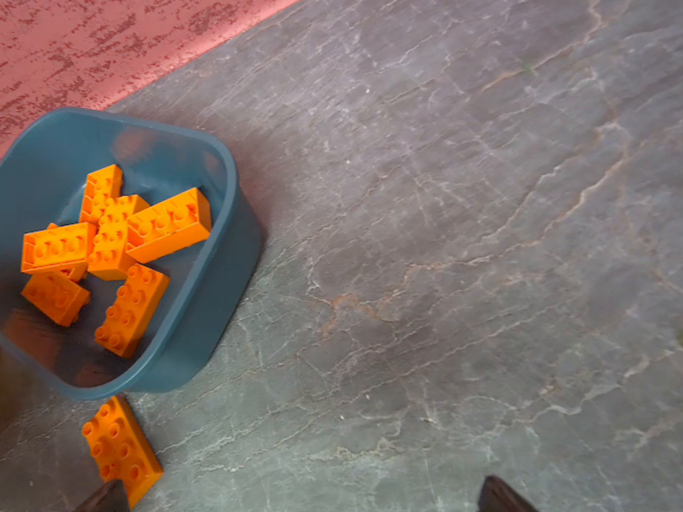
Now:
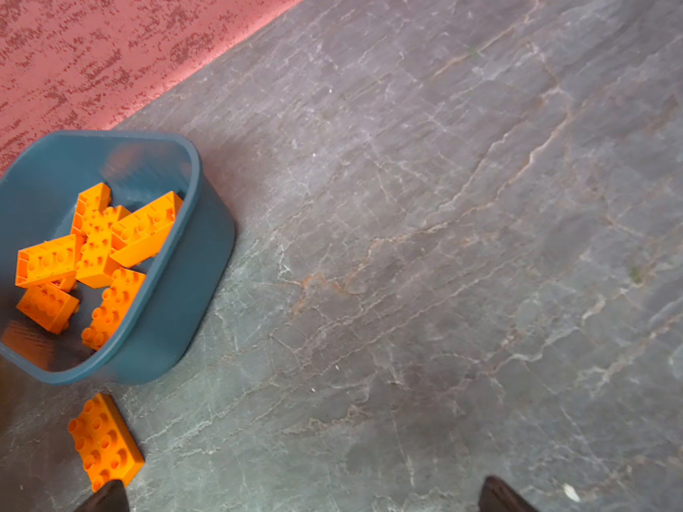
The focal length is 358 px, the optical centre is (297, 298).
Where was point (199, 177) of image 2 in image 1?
[235, 187]
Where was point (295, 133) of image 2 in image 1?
[328, 134]
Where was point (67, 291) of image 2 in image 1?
[77, 281]
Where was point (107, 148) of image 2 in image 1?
[121, 129]
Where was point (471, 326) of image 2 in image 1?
[509, 371]
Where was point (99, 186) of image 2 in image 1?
[111, 168]
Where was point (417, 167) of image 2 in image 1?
[460, 191]
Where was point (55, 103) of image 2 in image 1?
[60, 67]
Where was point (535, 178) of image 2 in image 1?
[584, 220]
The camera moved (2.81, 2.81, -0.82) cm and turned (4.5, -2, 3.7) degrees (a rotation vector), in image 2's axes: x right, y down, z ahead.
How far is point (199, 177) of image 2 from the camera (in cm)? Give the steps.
Match in image 1: (235, 187)
Lens distortion: small, but non-square pixels can throw off triangulation
Depth ≈ 21.2 cm
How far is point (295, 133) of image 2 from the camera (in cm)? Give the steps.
Match in image 1: (328, 134)
Lens distortion: small, but non-square pixels can throw off triangulation
Depth ≈ 29.2 cm
